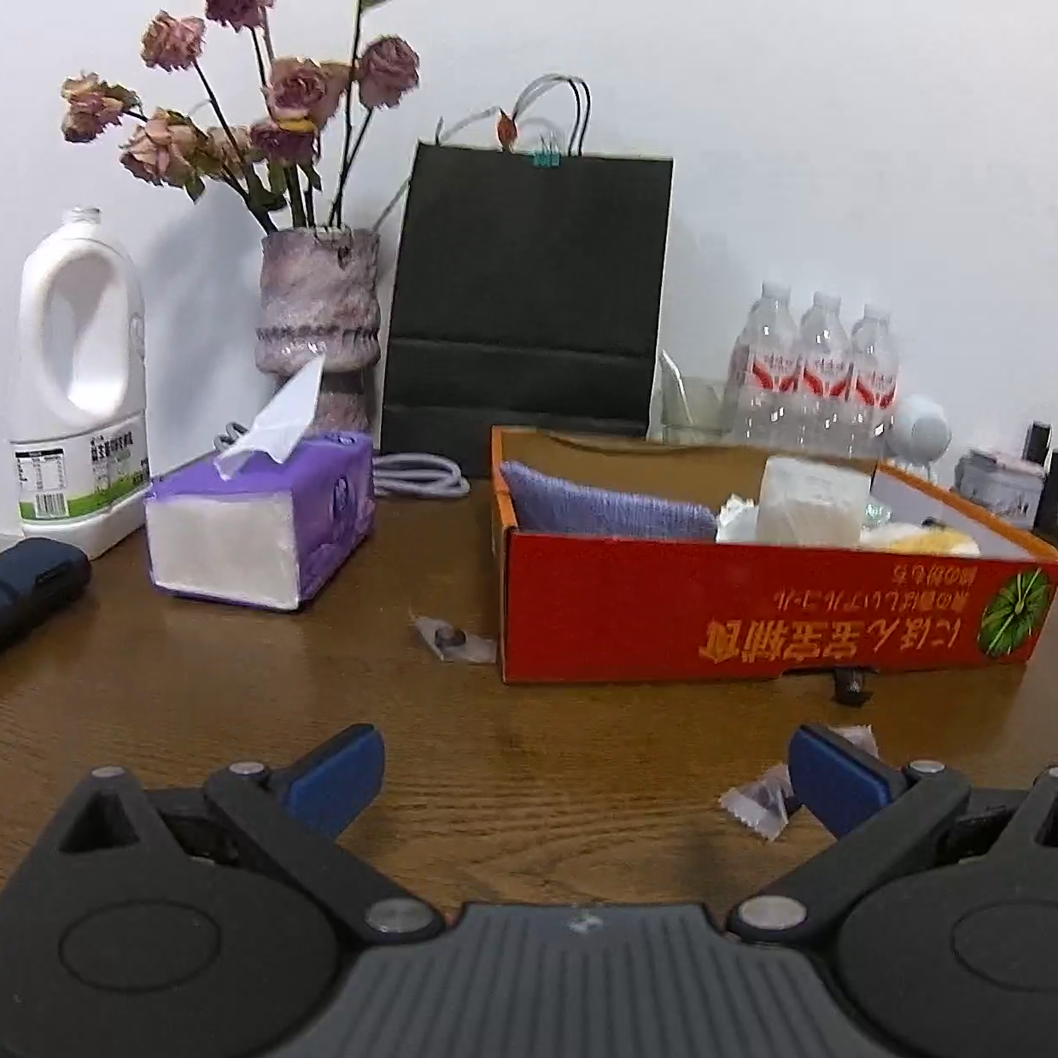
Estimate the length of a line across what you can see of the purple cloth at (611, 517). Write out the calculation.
Physical size ≈ 9.0 cm
Opposite edges: (509, 494), (711, 541)
Apparent size = √((711 - 509)² + (541 - 494)²) = 207 px
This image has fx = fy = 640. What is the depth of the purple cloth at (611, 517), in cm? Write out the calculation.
Depth = focal length · physical size / apparent size = 640 · 9.0 / 207 = 27.8 cm
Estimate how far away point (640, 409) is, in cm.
59.3
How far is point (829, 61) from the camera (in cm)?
54.1
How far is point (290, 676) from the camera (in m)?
0.26
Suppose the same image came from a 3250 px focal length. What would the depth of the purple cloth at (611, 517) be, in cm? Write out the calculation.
Depth = focal length · physical size / apparent size = 3250 · 9.0 / 207 = 141.3 cm
